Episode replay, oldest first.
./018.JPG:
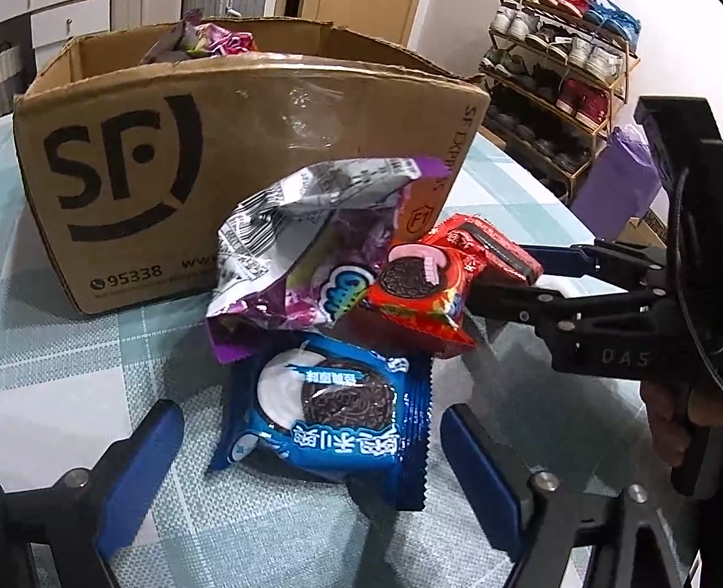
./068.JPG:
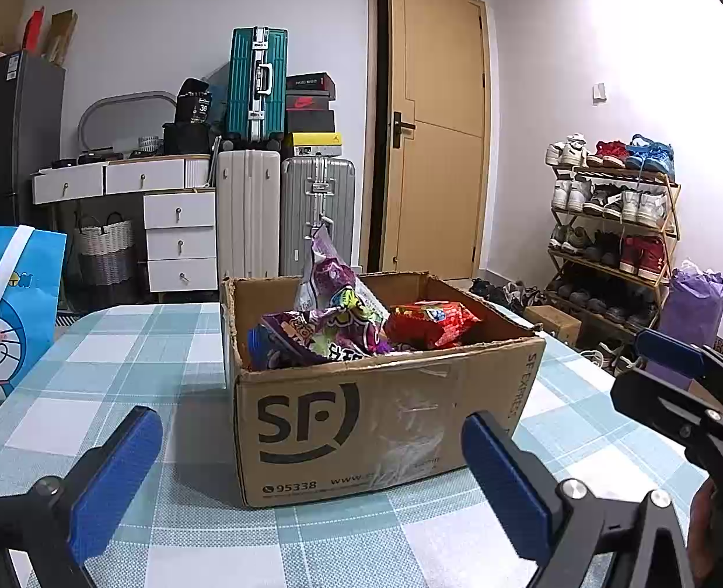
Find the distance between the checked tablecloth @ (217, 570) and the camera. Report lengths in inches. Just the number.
5.7

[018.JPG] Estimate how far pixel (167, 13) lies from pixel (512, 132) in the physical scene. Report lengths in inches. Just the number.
77.0

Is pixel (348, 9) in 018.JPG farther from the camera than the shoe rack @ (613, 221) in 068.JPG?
yep

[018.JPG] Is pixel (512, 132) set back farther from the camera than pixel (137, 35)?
yep

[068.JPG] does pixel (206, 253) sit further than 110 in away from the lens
nope

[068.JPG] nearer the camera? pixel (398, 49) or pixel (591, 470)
pixel (591, 470)

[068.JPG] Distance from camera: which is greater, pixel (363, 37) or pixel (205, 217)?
pixel (363, 37)

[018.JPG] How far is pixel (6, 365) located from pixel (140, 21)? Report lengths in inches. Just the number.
73.6

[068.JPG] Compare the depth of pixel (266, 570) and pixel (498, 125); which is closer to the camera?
pixel (266, 570)

